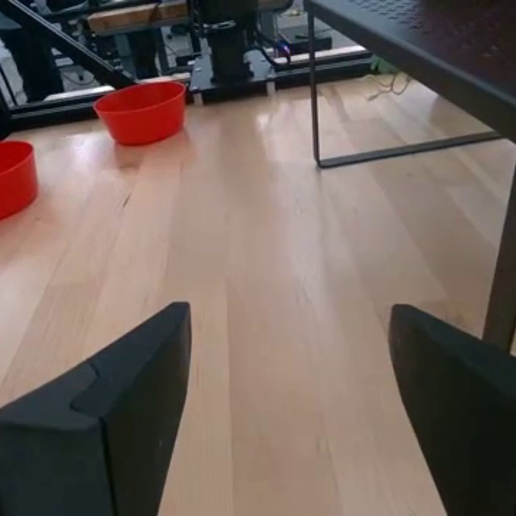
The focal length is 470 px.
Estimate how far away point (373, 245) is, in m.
0.362
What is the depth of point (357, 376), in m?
0.267
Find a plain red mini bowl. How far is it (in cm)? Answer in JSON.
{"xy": [126, 115], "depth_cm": 59.2}
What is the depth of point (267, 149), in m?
0.547
